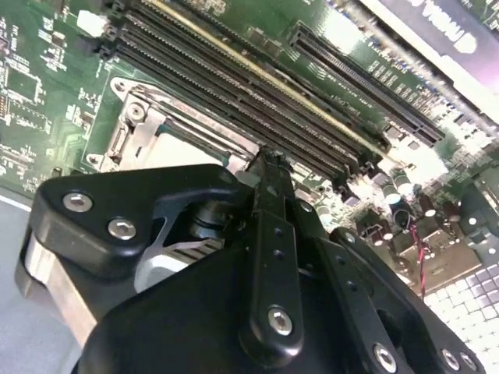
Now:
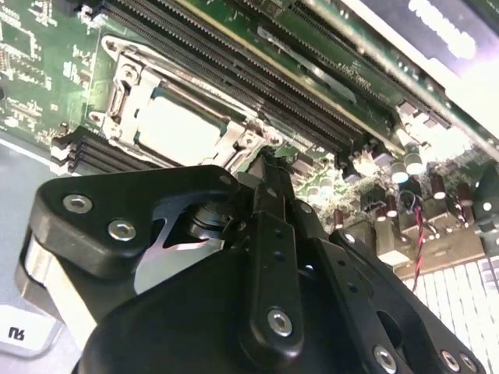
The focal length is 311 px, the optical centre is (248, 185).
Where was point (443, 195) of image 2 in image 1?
[433, 212]
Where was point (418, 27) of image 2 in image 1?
[430, 29]
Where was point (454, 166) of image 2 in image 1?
[438, 185]
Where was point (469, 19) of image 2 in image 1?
[470, 21]
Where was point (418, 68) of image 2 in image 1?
[432, 65]
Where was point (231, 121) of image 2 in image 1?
[232, 154]
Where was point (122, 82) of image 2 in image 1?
[127, 121]
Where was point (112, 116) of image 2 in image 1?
[112, 156]
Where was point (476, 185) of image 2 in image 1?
[459, 203]
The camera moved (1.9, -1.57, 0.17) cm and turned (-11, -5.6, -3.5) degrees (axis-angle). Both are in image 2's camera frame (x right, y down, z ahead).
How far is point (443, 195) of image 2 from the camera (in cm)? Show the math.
In image 1: (433, 212)
Lens distortion: small
Corrected for the turn = (433, 212) rotated by (11, 5.6, 3.5) degrees = (476, 165)
Shift in x = 476 − 443 = 33 px
Pixels from centre = 476 − 248 = 228 px
Depth = (focal length × move right − pixels from centre × move ahead) ÷ shift = (311 × 1.9 − 228 × 0.17) ÷ 33 = (590.9 − 38.76) ÷ 33 = 552.14 ÷ 33 = 16.7 cm
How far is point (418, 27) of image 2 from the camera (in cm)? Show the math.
In image 1: (430, 29)
Lens distortion: small
Corrected for the turn = (430, 29) rotated by (11, 5.6, 3.5) degrees = (515, -55)
Shift in x = 515 − 418 = 97 px
Pixels from centre = 515 − 248 = 267 px
Depth = (focal length × move right − pixels from centre × move ahead) ÷ shift = (311 × 1.9 − 267 × 0.17) ÷ 97 = (590.9 − 45.39) ÷ 97 = 545.51 ÷ 97 = 5.6 cm
